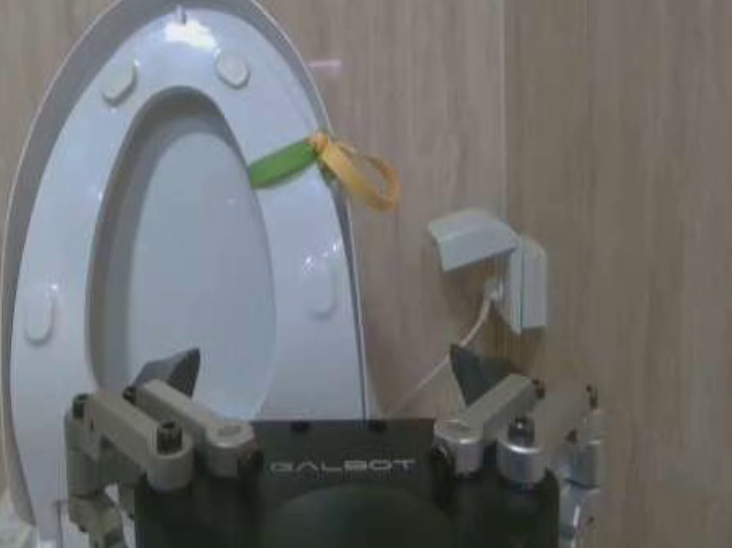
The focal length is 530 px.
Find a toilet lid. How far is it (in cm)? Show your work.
Position in the image: (146, 252)
Endpoints: (3, 267), (349, 236)
Span in the image = √((349 - 3)² + (267 - 236)²) = 347 px
Real span ≈ 37.1 cm
Distance from the camera = focal length × real span / span in the image = 530 × 37.1 / 347 = 56.7 cm
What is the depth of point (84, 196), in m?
0.57
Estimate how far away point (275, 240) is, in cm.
55.6
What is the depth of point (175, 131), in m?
0.62
